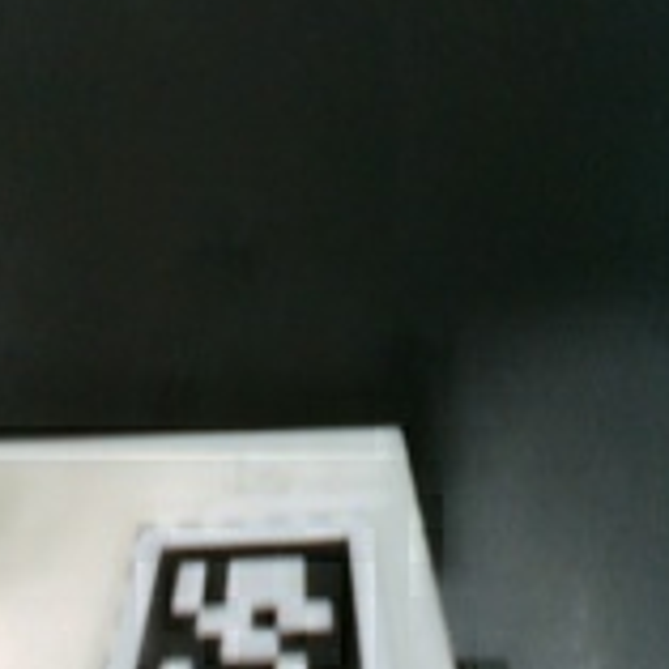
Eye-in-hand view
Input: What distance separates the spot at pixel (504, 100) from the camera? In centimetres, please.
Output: Around 8.7 centimetres.
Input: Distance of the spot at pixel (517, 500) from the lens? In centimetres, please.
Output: About 9.5 centimetres from the camera.
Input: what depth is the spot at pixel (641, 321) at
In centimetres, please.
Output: The depth is 9.1 centimetres.
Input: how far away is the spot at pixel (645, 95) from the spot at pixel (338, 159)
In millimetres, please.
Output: Best guess: 40 millimetres.
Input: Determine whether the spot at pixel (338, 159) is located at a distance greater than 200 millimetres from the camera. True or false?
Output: False.
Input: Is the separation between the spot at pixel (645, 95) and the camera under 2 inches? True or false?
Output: False.
